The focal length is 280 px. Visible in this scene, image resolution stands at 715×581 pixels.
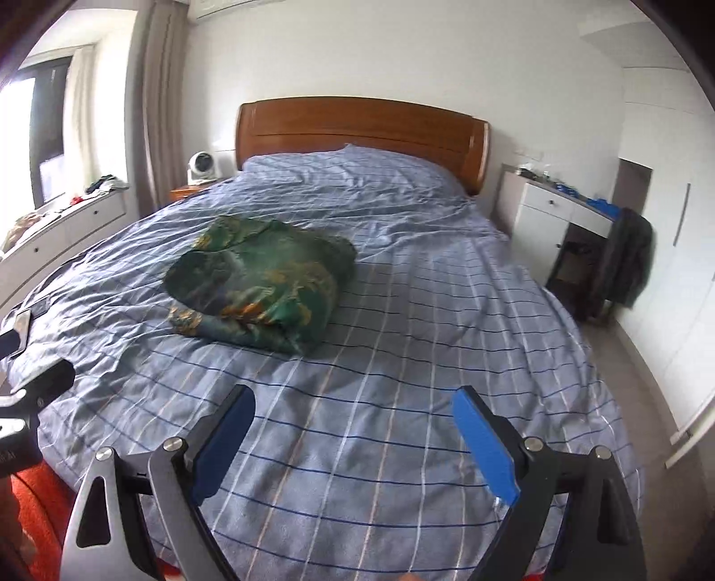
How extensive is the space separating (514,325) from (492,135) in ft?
5.607

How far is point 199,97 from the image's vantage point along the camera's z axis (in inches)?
57.51

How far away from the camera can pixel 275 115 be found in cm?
147.5

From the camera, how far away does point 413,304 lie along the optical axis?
0.512 meters

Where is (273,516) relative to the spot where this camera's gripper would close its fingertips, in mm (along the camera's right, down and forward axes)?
(-78, 162, 66)

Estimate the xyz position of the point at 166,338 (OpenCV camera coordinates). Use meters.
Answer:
(-0.308, 0.052, 0.370)

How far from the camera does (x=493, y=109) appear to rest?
4.414 feet

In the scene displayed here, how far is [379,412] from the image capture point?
0.309m

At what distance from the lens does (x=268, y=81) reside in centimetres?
139.9

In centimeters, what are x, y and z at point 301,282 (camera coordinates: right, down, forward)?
(-7.4, -3.4, 37.9)

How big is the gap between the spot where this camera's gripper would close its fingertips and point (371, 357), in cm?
26.0

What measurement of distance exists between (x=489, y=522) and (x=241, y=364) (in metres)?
0.365

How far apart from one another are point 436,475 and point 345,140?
1812 mm

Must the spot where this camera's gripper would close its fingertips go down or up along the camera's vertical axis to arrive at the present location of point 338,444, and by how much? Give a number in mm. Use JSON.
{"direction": "down", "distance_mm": 113}

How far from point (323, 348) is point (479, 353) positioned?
10.10 inches

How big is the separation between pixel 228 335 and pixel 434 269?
481mm

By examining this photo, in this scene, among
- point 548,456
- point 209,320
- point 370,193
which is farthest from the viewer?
point 370,193

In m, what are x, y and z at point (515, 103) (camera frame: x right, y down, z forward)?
(1.134, -1.429, 1.276)

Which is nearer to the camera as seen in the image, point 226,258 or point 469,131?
point 226,258

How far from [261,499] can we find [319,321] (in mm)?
238

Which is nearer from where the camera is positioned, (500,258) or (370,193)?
(500,258)

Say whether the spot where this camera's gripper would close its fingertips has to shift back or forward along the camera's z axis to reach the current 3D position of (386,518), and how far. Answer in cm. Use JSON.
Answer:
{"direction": "forward", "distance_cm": 7.3}

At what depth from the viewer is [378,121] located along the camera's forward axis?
4.772ft

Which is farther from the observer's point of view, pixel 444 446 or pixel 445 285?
pixel 445 285

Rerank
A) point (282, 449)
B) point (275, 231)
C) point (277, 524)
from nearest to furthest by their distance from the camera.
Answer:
point (277, 524) < point (282, 449) < point (275, 231)

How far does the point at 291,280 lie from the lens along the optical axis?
1.217ft

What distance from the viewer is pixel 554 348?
1.350 ft
